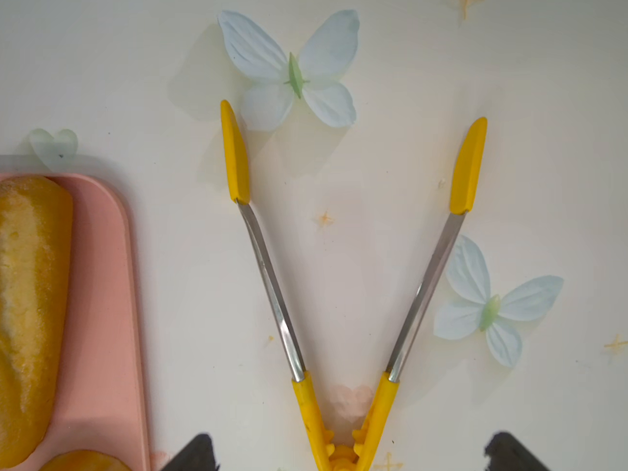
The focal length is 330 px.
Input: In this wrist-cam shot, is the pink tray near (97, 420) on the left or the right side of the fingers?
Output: Relative to the end effector, the pink tray near (97, 420) falls on the left.
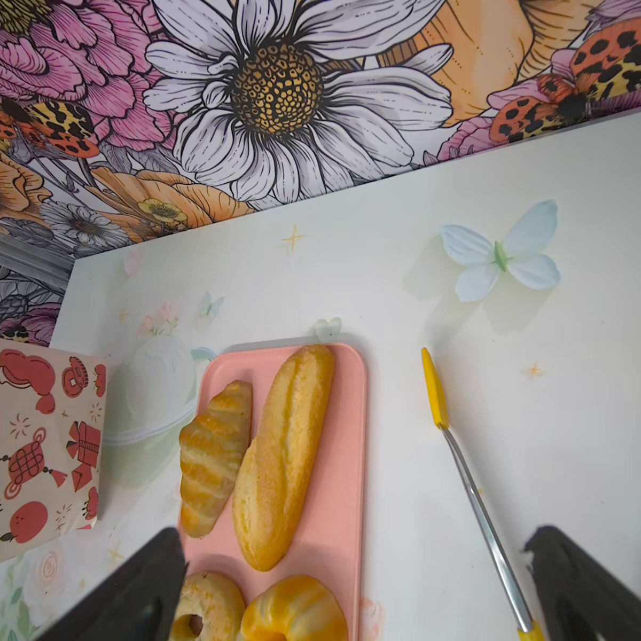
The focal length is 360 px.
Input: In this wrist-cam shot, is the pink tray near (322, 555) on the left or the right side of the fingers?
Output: Relative to the end effector, the pink tray near (322, 555) falls on the left.
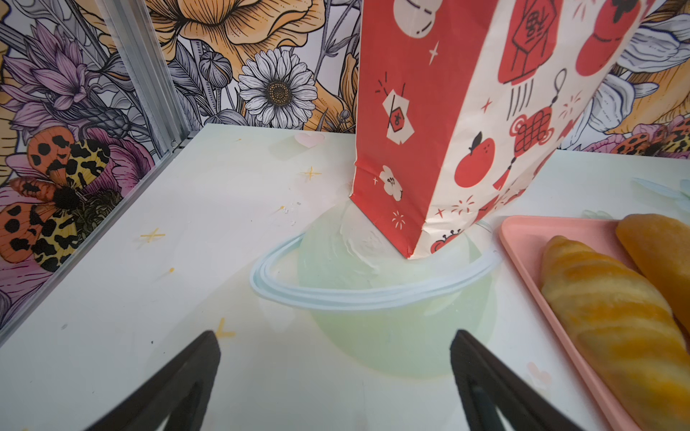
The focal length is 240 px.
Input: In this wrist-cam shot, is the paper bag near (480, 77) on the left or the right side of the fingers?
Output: Relative to the end effector, the paper bag near (480, 77) falls on the right.
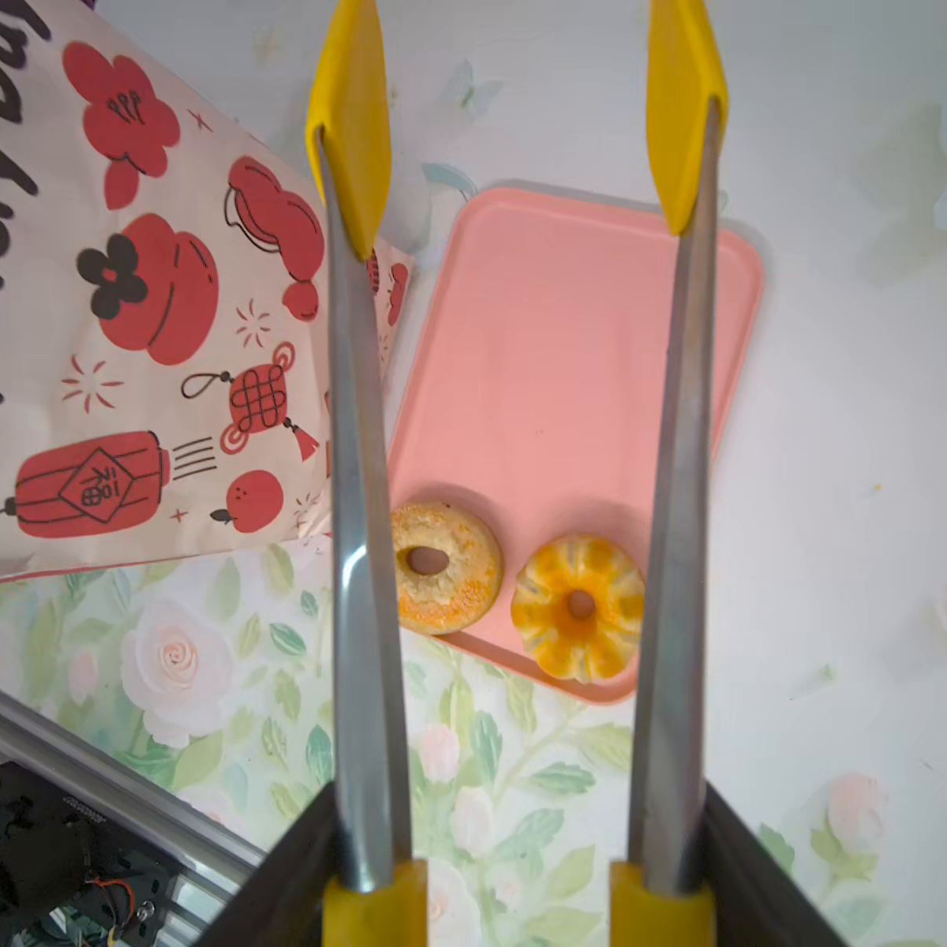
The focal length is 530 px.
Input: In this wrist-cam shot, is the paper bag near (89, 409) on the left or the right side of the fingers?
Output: Relative to the end effector, the paper bag near (89, 409) falls on the left.
